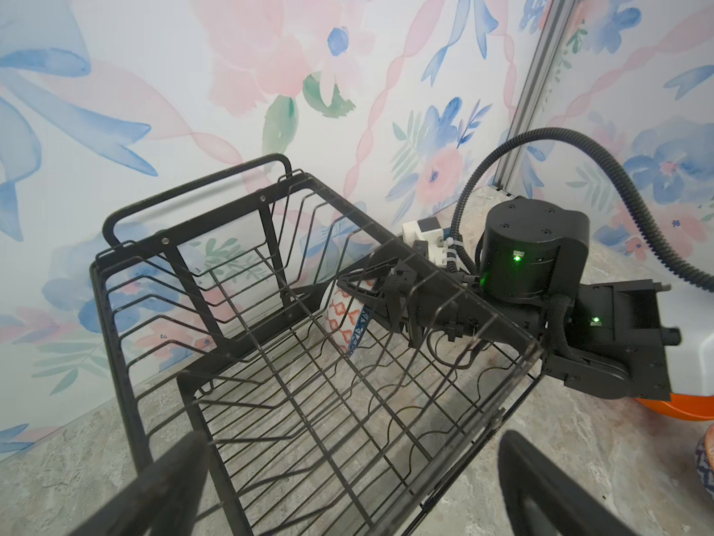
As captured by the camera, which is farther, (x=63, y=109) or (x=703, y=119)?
(x=703, y=119)

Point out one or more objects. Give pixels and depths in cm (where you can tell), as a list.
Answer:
- plain orange bowl [691,409]: 35.9 cm
- black wire dish rack [441,278]

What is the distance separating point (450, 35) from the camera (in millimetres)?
473

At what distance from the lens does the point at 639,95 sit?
1.790ft

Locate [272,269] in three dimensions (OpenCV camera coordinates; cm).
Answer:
(-10.4, 0.3, 36.7)

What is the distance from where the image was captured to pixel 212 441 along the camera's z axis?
34.6 centimetres

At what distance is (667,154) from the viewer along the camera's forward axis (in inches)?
21.45

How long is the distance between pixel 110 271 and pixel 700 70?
32.36 inches

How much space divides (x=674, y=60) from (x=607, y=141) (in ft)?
0.439

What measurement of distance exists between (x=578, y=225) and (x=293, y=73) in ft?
1.087

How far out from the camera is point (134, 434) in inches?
5.97

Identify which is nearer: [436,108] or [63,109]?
[63,109]

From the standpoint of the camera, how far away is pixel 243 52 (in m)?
0.318

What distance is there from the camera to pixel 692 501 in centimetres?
33.3

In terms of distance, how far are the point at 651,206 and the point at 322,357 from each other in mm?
681

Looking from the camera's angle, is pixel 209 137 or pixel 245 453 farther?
pixel 245 453

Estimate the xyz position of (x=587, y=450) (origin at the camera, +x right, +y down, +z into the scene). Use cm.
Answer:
(28.4, 21.0, 36.7)

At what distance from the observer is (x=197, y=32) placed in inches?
11.30
